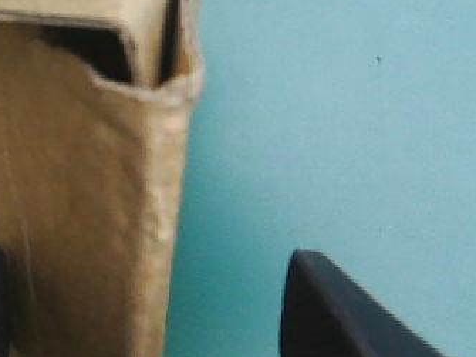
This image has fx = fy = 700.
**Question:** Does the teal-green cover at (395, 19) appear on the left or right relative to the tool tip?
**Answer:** Right.

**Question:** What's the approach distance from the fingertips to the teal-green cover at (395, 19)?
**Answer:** 0.142 meters.

